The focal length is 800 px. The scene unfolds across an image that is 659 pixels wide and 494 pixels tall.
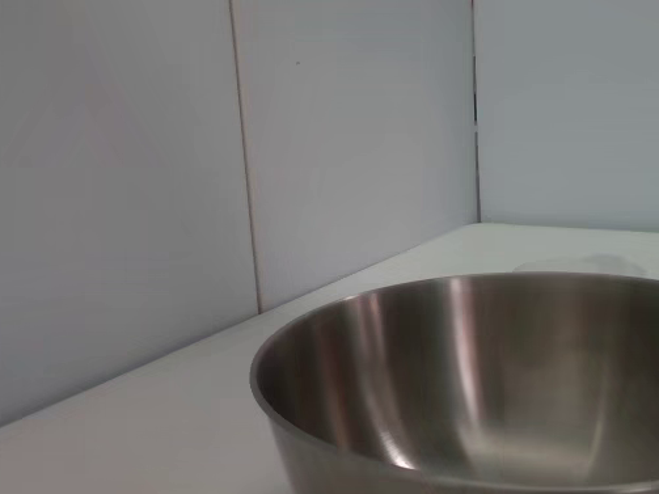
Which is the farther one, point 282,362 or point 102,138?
point 102,138

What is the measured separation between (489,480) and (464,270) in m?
0.40

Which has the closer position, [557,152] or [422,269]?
[422,269]

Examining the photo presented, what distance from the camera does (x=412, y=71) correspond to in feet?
2.77

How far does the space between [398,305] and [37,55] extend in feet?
0.93

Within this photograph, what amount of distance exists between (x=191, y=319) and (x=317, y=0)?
12.02 inches

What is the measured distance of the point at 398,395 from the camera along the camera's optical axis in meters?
0.39

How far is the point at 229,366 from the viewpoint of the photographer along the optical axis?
1.881 feet

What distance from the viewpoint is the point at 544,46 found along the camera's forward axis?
0.90 metres

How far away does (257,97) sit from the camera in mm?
661

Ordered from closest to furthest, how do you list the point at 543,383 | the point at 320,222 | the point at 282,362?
the point at 282,362
the point at 543,383
the point at 320,222

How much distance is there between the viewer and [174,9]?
58.4cm

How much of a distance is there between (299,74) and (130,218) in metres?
0.22

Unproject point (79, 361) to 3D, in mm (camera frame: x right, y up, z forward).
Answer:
(-171, -78, 551)

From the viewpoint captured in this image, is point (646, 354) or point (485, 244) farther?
point (485, 244)

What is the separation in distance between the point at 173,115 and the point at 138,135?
3.6 cm

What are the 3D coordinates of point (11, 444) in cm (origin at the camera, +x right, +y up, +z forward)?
(-18.8, -11.7, 47.6)

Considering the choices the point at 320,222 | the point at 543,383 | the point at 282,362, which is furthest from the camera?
the point at 320,222

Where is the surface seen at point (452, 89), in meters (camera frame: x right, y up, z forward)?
(0.142, 0.181, 0.917)

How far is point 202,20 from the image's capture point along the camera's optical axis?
60.6 cm

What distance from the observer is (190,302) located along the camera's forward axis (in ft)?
2.05

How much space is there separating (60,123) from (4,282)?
108 millimetres

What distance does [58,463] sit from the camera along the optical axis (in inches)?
17.66
